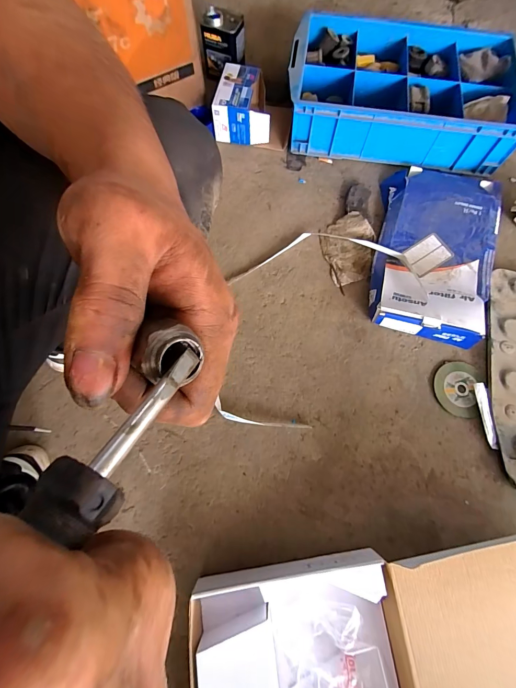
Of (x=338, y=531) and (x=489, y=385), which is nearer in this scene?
(x=338, y=531)

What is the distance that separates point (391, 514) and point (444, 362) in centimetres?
29.4

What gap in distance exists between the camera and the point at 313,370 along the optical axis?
60.6 centimetres

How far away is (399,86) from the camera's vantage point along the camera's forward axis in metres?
0.699

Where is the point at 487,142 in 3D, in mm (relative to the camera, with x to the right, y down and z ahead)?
(497, -436, 664)

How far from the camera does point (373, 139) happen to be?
2.280ft

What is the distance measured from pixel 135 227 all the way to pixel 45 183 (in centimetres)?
20.3

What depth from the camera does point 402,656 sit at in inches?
17.63

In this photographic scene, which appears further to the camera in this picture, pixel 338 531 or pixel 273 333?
pixel 273 333

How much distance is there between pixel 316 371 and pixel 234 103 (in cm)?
62.6

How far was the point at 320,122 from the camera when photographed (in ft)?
2.211

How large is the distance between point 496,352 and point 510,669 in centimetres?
47.2

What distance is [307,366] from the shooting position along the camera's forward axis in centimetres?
60.9

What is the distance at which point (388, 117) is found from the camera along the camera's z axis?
0.644 metres

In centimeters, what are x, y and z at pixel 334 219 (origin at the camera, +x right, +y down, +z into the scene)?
(17.5, -28.3, 70.9)

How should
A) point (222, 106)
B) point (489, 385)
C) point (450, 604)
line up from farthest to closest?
point (222, 106), point (489, 385), point (450, 604)

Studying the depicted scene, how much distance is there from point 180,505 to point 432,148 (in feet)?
2.919

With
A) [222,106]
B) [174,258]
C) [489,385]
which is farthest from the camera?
[222,106]

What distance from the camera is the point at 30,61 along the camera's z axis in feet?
0.579

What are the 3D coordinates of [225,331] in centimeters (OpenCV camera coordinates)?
(-1.3, -0.5, 12.3)

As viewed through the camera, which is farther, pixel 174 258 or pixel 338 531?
pixel 338 531

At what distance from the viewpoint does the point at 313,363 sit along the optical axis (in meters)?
0.610

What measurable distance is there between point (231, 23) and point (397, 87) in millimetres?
416
